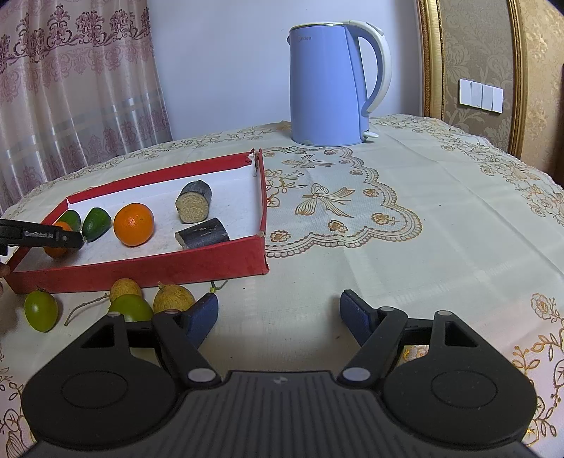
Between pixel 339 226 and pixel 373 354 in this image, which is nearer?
pixel 373 354

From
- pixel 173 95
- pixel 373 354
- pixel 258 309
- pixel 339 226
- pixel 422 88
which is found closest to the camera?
pixel 373 354

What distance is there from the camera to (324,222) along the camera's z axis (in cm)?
24.3

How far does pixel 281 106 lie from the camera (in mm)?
1032

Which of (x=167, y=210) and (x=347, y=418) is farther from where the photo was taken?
(x=167, y=210)

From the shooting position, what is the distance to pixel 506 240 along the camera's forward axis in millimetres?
186

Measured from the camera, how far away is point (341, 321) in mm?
151

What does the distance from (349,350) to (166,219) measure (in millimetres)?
233

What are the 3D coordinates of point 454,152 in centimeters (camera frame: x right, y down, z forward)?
(32.3, -15.2, 39.1)

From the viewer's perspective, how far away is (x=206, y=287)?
0.188 meters

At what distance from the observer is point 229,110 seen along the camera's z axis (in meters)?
1.108

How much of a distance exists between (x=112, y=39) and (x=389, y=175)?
136.2 centimetres

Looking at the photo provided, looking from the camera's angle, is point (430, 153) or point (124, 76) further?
point (124, 76)

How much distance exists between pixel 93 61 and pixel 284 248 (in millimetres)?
1254

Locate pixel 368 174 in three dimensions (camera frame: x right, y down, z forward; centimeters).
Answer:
(11.4, -7.7, 32.0)

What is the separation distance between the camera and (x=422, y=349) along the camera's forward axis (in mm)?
106

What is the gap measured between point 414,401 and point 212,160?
332 millimetres

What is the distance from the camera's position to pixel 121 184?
0.323 m

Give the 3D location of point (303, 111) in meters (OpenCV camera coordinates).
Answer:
(0.042, -0.218, 0.432)

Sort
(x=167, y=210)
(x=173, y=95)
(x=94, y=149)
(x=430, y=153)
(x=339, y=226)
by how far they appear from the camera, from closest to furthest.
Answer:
(x=339, y=226) < (x=167, y=210) < (x=430, y=153) < (x=94, y=149) < (x=173, y=95)

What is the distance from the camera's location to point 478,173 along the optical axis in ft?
1.017

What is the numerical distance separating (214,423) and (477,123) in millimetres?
1010

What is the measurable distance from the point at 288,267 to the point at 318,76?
1.145 ft
